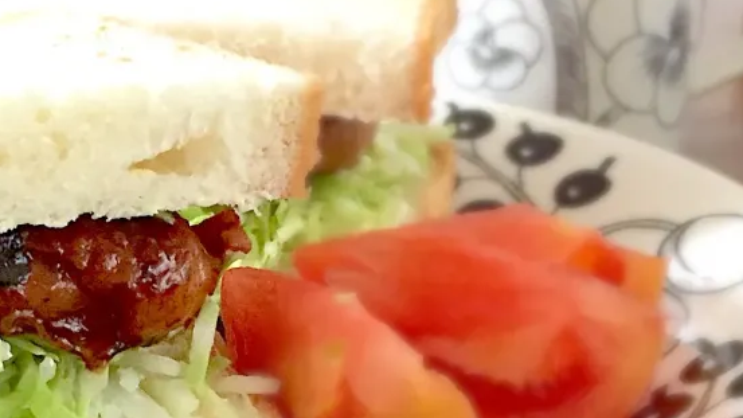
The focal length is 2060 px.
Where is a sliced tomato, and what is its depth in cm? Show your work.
Position in the image: (507, 335)
Opposite edges: (300, 249), (641, 399)
Apparent span = √((641 - 300)² + (399 - 249)²) = 373 px
Physical span ≈ 5.8 cm
Distance = focal length × physical span / apparent span = 2060 × 5.8 / 373 = 32.0 cm
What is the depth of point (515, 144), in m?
0.421
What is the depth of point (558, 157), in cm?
41.0
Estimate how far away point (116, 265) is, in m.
0.313
